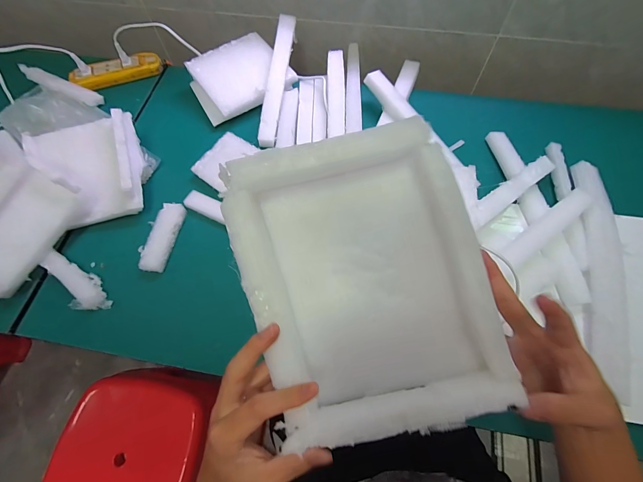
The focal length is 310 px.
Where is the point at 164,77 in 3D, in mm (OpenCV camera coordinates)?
(-347, -363, 695)

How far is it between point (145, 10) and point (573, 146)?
1041mm

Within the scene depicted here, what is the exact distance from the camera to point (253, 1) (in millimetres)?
707

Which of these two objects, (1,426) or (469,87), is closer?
(469,87)

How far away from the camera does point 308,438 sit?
0.752 feet

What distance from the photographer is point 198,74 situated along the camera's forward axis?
0.62 m

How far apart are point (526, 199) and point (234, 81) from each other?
57.1 centimetres

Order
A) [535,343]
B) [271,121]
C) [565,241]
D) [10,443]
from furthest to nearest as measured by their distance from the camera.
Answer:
[10,443]
[271,121]
[565,241]
[535,343]

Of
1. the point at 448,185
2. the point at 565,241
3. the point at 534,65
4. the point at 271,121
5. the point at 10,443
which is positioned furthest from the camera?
the point at 10,443

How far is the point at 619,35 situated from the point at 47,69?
118.8cm

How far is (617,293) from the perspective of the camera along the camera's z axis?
422 mm

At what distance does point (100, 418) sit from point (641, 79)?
4.540 ft

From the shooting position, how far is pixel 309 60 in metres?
0.78

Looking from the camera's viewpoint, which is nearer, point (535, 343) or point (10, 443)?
point (535, 343)

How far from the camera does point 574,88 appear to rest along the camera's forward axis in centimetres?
73.8

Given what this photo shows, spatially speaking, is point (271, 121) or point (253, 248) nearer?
point (253, 248)

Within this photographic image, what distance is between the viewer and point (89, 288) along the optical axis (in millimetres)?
470

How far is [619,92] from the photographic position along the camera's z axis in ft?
2.36

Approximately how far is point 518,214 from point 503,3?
1.429 feet

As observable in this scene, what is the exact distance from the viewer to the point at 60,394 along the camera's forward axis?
1.17m

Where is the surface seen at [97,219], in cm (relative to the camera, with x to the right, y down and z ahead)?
(-37.2, -3.6, 52.1)

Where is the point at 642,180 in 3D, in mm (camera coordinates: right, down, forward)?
(653, -122, 638)

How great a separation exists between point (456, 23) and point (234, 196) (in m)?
0.69
